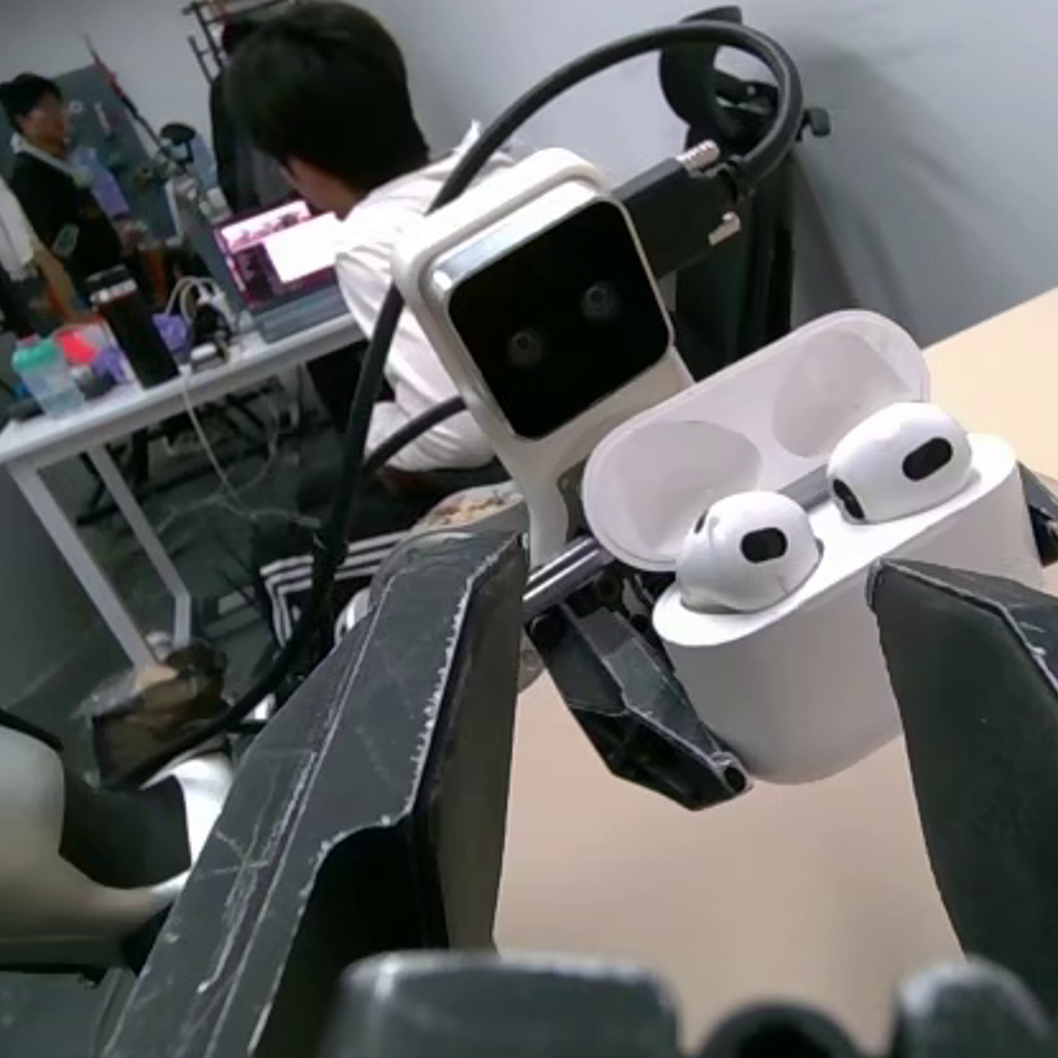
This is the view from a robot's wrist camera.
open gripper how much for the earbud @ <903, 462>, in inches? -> 0.8 in
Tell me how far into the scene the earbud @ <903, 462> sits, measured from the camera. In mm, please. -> 140 mm
